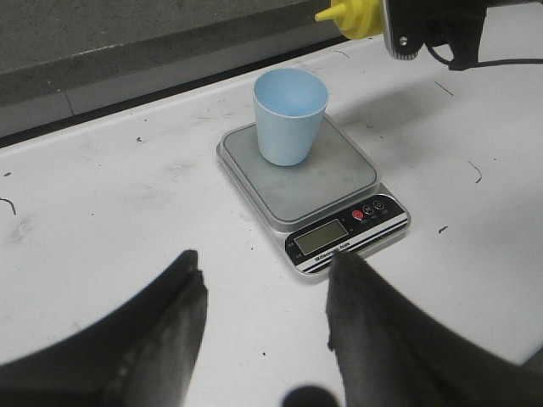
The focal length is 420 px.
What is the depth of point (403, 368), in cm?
7.3
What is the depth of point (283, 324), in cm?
38.1
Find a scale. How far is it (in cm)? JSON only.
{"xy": [327, 203], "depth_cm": 42.8}
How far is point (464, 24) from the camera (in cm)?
36.3
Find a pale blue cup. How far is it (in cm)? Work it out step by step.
Pixel: (291, 97)
Endpoints: (291, 69), (291, 164)
Apparent size = 164 - 69 = 95 px
Real size ≈ 9.9 cm
Distance from the camera = focal length · real size / apparent size = 420 · 9.9 / 95 = 43.8 cm
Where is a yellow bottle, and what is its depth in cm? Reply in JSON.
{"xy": [357, 17], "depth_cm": 37.6}
